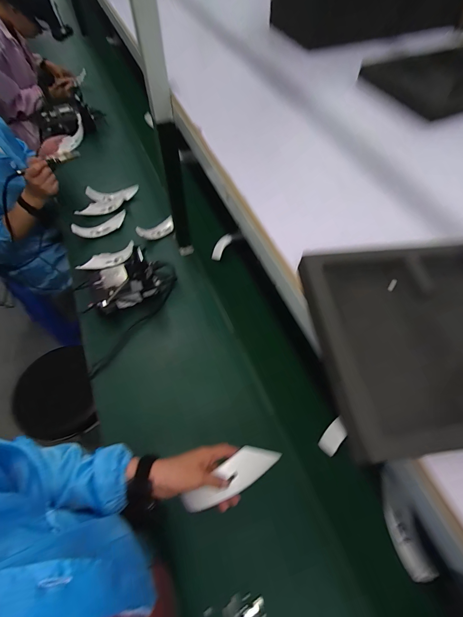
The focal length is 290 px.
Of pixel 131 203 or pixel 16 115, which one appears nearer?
pixel 131 203

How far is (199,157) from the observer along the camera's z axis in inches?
29.44

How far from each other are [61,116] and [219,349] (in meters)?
1.279

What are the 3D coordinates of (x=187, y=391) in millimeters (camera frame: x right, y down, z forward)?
(-128, 243, 836)

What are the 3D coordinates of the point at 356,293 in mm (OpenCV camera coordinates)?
(152, -18, 350)

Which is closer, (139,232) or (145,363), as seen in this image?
(145,363)

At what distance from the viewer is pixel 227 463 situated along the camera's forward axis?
0.473 m

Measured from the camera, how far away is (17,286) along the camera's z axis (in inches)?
50.92

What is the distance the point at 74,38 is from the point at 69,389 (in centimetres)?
156.7

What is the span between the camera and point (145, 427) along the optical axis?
79.8 cm

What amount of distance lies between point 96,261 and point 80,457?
25.96 inches

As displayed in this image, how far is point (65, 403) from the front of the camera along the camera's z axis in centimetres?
101.5

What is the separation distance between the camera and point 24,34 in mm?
1308

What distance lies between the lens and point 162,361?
0.822 m

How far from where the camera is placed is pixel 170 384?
0.828m

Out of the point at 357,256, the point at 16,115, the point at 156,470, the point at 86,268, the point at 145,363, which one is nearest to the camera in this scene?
the point at 357,256

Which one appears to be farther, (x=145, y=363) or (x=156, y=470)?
(x=145, y=363)

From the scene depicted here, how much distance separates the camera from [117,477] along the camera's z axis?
39.6 centimetres

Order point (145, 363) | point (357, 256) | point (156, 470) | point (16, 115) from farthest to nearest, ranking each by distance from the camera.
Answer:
1. point (16, 115)
2. point (145, 363)
3. point (156, 470)
4. point (357, 256)

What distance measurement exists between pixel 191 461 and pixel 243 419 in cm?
41.8

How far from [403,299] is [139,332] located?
2.165 feet

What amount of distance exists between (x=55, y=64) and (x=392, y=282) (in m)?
2.012

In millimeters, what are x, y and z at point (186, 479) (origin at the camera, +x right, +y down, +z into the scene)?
(-65, 249, 418)
